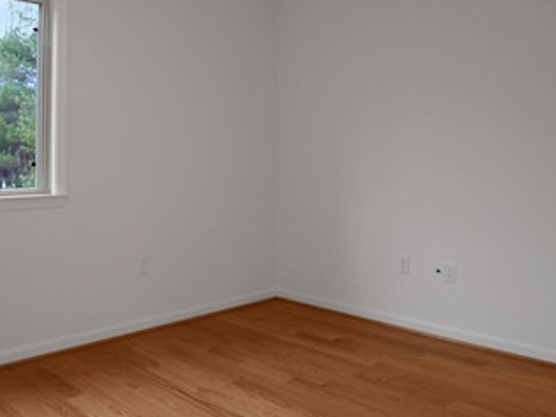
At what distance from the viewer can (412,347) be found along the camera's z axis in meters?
3.76

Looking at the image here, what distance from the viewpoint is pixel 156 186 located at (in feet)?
12.9

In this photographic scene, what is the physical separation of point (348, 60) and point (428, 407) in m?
2.50

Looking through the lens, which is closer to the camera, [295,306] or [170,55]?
[170,55]

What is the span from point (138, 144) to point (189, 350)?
1383mm

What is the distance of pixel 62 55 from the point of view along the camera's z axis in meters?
3.29

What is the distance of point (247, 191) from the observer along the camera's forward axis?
15.2 feet

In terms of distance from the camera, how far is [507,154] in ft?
11.9

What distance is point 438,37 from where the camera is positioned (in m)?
3.83

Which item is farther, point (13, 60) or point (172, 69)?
point (172, 69)

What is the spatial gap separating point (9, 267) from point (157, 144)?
1281 millimetres

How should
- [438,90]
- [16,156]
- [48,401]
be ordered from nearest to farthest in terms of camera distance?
[48,401] → [16,156] → [438,90]

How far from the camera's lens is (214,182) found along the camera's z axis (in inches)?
171

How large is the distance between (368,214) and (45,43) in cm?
254

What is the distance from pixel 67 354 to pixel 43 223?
0.80m

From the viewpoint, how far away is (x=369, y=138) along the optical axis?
13.9ft

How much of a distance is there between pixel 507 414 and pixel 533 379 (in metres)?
0.55

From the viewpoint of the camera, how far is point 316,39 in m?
4.47

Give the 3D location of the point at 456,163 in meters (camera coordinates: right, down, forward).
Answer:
(1.15, -0.31, 3.84)

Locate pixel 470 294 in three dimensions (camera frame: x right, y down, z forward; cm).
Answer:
(122, 53, 384)

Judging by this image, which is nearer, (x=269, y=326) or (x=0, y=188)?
(x=0, y=188)

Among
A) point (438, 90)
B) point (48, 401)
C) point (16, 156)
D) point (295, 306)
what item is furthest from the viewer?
point (295, 306)

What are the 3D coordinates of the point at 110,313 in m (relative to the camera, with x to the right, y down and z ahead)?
(-1.10, 0.68, 3.71)
